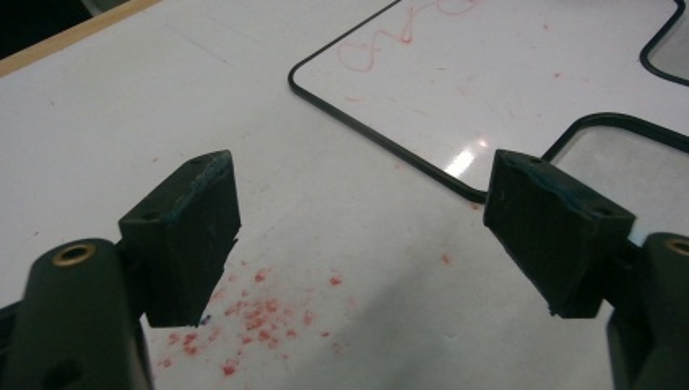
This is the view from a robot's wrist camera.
delta depth point (x=101, y=166) vs point (x=410, y=366)?
(A) 14cm
(B) 9cm
B
From the viewpoint of this shot, is point (x=390, y=117) under 9.4cm away?
(A) No
(B) Yes
A
What's the depth to point (x=665, y=181)?
(A) 15cm
(B) 24cm
A
I'm wondering how far point (x=667, y=187) is from point (x=410, y=366).
(A) 3cm
(B) 8cm
(C) 13cm
(D) 5cm
C
Camera-to-point (x=667, y=187) range?
(A) 5cm
(B) 9cm
(C) 15cm
(D) 3cm
C
Please report the distance between the lens and point (x=283, y=368).
(A) 25cm
(B) 13cm
B
the camera and point (x=301, y=358) less than 5.5cm apart?
(A) Yes
(B) No
B
In three-dimensional space, how far apart are point (x=665, y=181) and point (x=301, y=358)?
(A) 32cm
(B) 17cm
B
